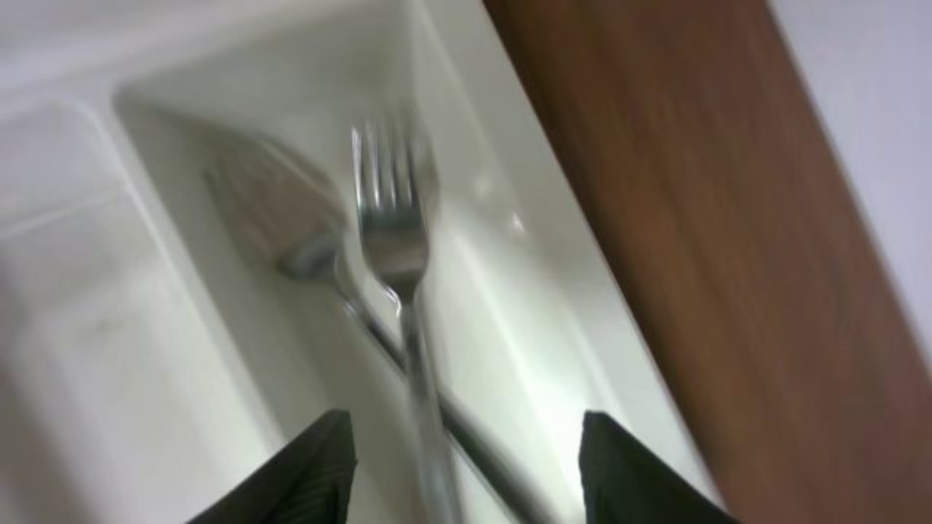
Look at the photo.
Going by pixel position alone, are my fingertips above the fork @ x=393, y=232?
No.
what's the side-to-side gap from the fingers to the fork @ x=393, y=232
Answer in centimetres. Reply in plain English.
To be in line with the fork @ x=393, y=232, the fingertips should slide 2.8 cm left.
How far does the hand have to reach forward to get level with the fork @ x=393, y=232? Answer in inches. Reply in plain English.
The fork @ x=393, y=232 lies ahead of the gripper tips, along the gripper axis, by 4.1 in.
